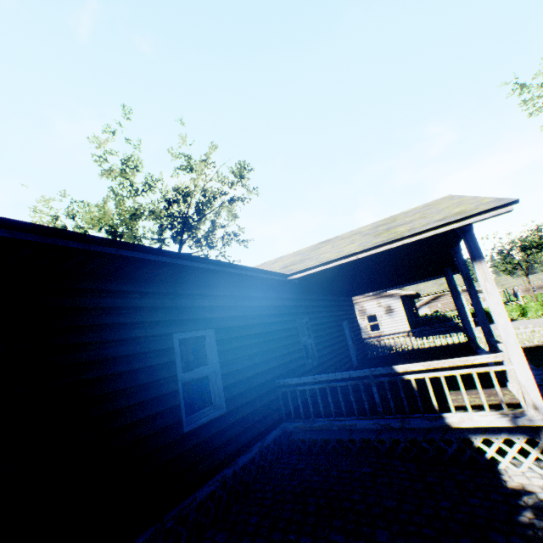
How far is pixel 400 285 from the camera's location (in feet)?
49.7

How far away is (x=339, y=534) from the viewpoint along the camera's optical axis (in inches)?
145

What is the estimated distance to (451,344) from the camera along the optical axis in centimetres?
1333

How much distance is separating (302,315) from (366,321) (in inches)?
624

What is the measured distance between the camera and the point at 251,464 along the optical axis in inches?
220

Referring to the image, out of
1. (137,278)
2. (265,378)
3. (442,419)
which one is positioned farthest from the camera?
(265,378)

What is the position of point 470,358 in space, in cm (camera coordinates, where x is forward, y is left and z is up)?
(497, -364, -159)

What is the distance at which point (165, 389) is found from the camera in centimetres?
433

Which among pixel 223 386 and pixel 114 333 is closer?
pixel 114 333

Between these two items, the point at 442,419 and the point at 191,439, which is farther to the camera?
the point at 442,419

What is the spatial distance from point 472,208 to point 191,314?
5766 millimetres

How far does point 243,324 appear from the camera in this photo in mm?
6559

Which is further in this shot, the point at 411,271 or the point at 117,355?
the point at 411,271

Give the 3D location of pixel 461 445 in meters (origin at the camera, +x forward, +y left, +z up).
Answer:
(4.95, -3.46, -3.17)

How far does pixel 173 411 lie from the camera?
4.35m

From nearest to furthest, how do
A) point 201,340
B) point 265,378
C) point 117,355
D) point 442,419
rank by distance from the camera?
point 117,355 < point 442,419 < point 265,378 < point 201,340

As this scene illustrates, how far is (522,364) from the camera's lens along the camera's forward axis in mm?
4574

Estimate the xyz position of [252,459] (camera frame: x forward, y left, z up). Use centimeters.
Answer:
(564, 40, -390)

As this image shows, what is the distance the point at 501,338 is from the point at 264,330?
492 centimetres

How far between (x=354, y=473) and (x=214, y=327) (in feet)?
12.5

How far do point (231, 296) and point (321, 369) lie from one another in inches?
200

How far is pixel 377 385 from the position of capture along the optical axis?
8742mm

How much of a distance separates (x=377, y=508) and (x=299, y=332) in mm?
5150
